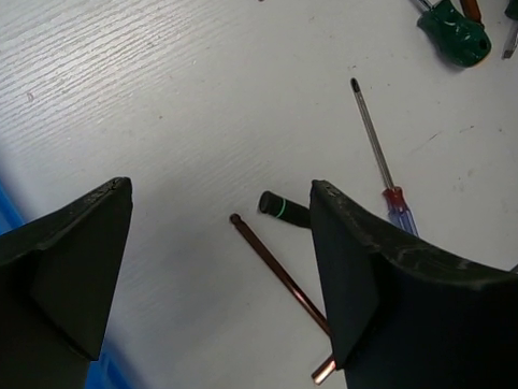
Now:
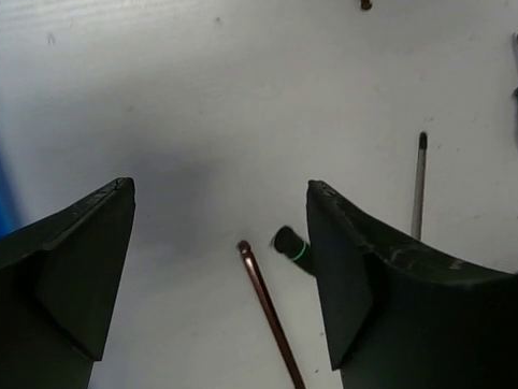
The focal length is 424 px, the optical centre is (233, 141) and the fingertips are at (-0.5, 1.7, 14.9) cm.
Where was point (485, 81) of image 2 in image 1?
[387, 22]
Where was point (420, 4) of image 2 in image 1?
out of view
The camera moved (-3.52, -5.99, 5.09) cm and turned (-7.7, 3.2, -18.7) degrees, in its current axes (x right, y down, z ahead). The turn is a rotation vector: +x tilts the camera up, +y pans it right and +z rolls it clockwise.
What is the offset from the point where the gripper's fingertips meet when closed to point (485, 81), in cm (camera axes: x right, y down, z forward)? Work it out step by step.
In image 1: (387, 22)
Lens distortion: small
Without the rotation = (387, 22) rotated by (7.7, -3.2, 18.7) degrees = (406, 16)
Disparity in x = 406 - 485 = -79 px
Pixels from centre = 406 - 233 = 173 px
Depth = (focal length * move right - pixels from centre * move ahead) / disparity = (424 * (-3.52) - 173 * 5.09) / (-79) = (-1492.48 - 880.57) / (-79) = -2373.05 / (-79) = 30.0 cm
Right of the camera ~ 18.0 cm
Down from the camera ~ -4.3 cm
From the fingertips = (right, down, depth) - fingertips = (18.0, -4.3, 30.0) - (-0.5, 1.7, 14.9) = (18.5, -6.0, 15.1) cm
Is that point where the fingertips would close? no
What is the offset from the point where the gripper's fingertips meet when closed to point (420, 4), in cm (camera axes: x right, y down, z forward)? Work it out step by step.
In image 1: out of view, so can't triangulate
Estimated depth ~ 26.8 cm
Right of the camera ~ 12.0 cm
Down from the camera ~ -8.8 cm
From the fingertips = (right, down, depth) - fingertips = (12.0, -8.8, 26.8) - (-0.5, 1.7, 14.9) = (12.5, -10.5, 11.9) cm
Is that point where the fingertips would close? no
